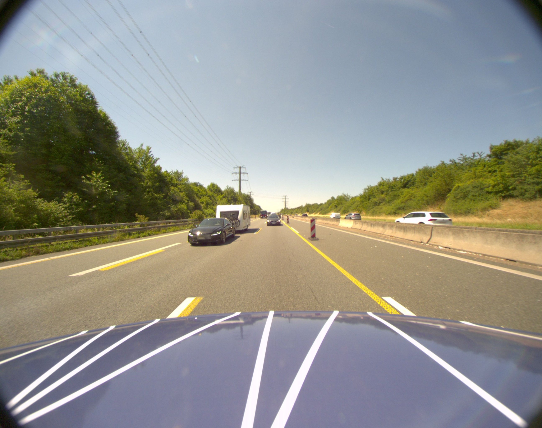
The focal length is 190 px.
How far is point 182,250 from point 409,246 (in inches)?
421

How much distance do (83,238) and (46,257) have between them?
2.57 meters

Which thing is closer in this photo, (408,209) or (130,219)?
(130,219)

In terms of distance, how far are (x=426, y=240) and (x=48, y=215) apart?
73.2 ft

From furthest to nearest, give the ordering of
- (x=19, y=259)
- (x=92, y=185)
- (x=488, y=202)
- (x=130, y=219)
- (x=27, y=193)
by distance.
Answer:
(x=488, y=202), (x=130, y=219), (x=92, y=185), (x=27, y=193), (x=19, y=259)

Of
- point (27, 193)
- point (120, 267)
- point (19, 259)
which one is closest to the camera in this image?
point (120, 267)

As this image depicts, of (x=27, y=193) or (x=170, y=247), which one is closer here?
(x=170, y=247)

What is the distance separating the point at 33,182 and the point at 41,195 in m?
1.31

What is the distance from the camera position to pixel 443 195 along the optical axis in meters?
35.8

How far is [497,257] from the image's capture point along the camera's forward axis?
572 cm

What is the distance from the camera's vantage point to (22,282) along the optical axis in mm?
5251

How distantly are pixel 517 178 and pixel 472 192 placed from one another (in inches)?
194

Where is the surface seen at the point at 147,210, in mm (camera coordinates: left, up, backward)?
(14214, 680, -21789)

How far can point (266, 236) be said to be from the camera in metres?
14.4

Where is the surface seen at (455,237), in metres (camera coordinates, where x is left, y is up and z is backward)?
(-6.99, -0.83, -7.24)

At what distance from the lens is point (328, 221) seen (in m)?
26.9

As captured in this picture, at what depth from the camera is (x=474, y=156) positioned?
40.0 metres

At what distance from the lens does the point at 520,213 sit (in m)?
22.9

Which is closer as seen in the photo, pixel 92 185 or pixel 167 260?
pixel 167 260

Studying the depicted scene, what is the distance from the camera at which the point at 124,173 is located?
74.8ft

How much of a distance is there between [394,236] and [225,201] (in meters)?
42.8

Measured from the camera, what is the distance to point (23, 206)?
11450mm

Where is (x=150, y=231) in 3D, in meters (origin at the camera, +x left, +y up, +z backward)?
(11.38, -1.41, -17.77)
